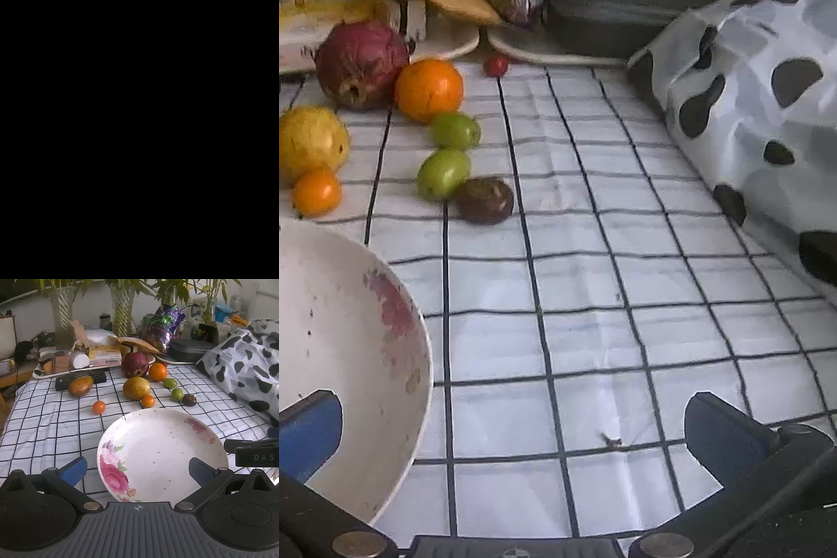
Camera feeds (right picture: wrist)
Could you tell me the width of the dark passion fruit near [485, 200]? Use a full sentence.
The span of the dark passion fruit near [485, 200] from edge to edge is 3.8 cm.
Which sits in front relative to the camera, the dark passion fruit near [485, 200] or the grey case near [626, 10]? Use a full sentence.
The dark passion fruit near [485, 200] and the grey case near [626, 10] differ in depth, and the closer of them is the dark passion fruit.
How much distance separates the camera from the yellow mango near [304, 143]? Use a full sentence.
From the viewpoint of this photo, the yellow mango near [304, 143] is 30.5 cm away.
